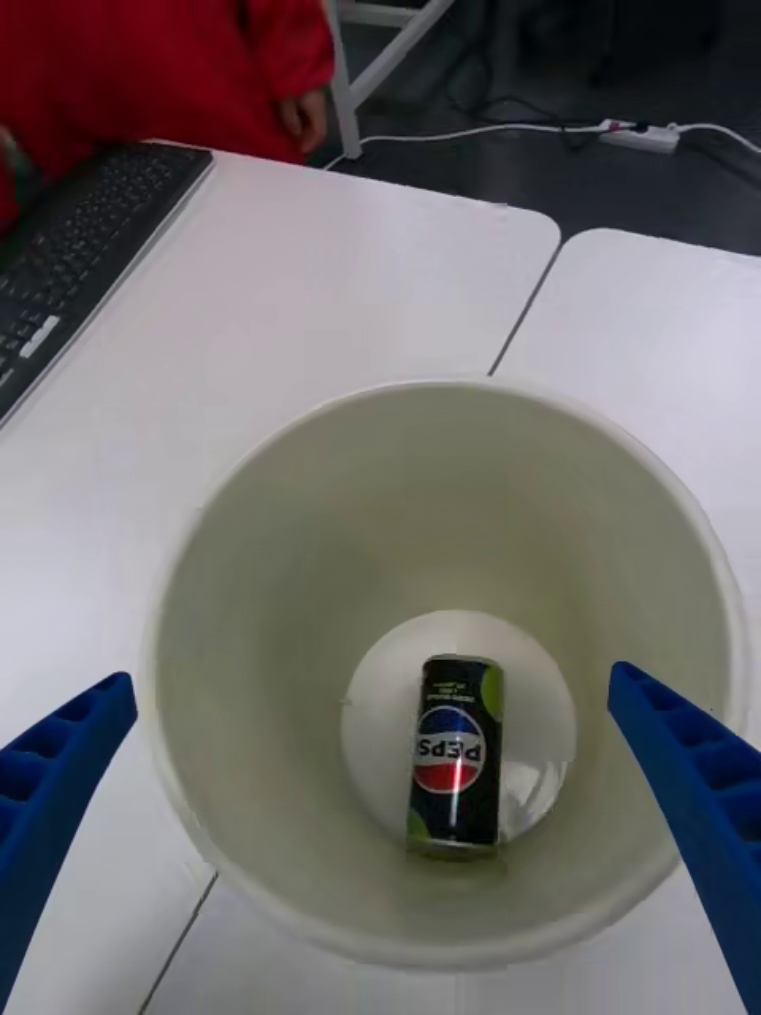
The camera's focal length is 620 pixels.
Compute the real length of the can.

Around 4.0 inches.

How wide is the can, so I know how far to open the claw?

Around 1.8 inches.

